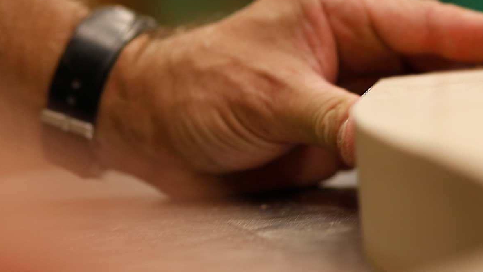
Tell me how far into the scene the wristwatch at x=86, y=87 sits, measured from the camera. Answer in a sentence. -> The depth of the wristwatch at x=86, y=87 is 47.8 centimeters.
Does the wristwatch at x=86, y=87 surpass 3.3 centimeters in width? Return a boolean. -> false
